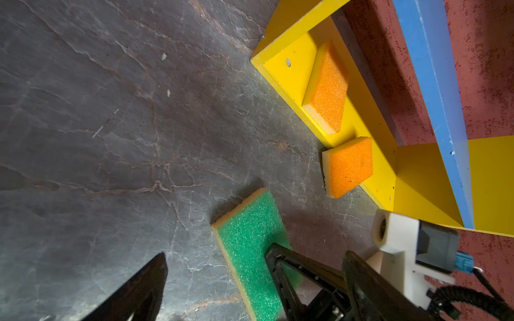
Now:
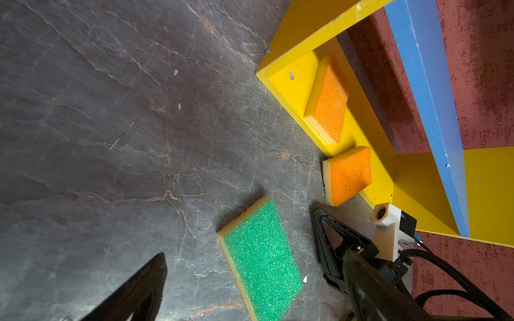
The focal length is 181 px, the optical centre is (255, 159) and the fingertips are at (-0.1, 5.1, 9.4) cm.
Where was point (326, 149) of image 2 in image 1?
[325, 139]
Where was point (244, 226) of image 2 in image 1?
[239, 218]
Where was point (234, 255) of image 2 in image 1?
[229, 248]
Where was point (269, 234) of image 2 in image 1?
[266, 226]
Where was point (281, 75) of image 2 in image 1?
[277, 61]
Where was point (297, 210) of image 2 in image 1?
[295, 202]
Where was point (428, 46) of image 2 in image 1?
[432, 27]
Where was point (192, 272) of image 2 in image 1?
[186, 266]
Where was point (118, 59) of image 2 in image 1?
[100, 41]
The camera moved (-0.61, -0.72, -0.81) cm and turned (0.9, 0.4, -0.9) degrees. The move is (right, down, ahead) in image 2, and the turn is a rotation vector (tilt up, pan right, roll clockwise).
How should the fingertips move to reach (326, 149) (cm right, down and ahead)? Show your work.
Match in image 1: (325, 139)
Lens distortion: small
Corrected for the turn = (325, 139) rotated by (-0.9, -0.4, 0.9) degrees = (324, 143)
Disparity in y = 143 − 149 = -6 px, too small to triangulate
Depth by eye ≈ 29.8 cm
Right of the camera = (x − centre x) × depth ÷ focal length = (326 − 255) × 29.8 ÷ 181 = 11.7 cm
Down from the camera = (y − centre y) × depth ÷ focal length = (149 − 159) × 29.8 ÷ 181 = -1.6 cm
From the fingertips = (right, down, depth) − fingertips = (11.7, -1.6, 29.8) − (-0.1, 5.1, 9.4) = (11.8, -6.7, 20.4) cm
Between the fingers? no
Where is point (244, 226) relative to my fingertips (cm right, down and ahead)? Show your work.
Match in image 1: (239, 218)
Lens distortion: small
Corrected for the turn = (239, 218) rotated by (-0.9, -0.4, 0.9) degrees = (237, 221)
Disparity in x = 237 − 244 = -7 px, too small to triangulate
Depth by eye ≈ 17.8 cm
Right of the camera ≈ -1.1 cm
Down from the camera ≈ 6.2 cm
From the fingertips = (right, down, depth) − fingertips = (-1.1, 6.2, 17.8) − (-0.1, 5.1, 9.4) = (-1.0, 1.1, 8.4) cm
Between the fingers? no
